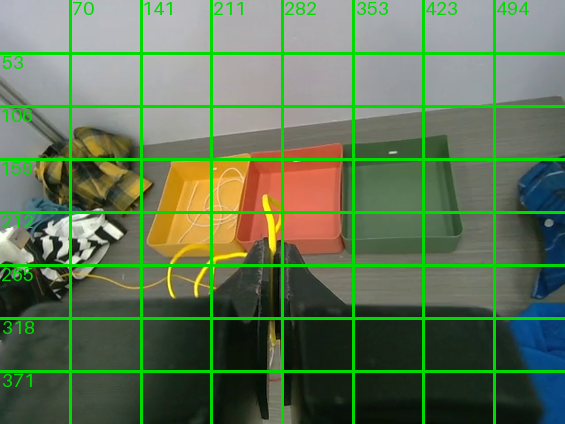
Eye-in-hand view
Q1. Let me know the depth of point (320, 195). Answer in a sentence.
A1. It's roughly 26.6 inches from the lens.

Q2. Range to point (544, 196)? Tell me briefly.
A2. 18.2 inches, roughly.

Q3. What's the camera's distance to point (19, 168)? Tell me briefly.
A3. 32.3 inches.

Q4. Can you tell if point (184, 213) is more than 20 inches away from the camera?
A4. Yep

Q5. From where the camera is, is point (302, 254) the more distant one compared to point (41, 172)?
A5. Nope

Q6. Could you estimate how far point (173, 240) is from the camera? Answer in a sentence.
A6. The depth is 28.0 inches.

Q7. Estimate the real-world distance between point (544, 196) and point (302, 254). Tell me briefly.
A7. roughly 14.5 inches

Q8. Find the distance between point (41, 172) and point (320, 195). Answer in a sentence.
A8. My estimate is 23.2 inches.

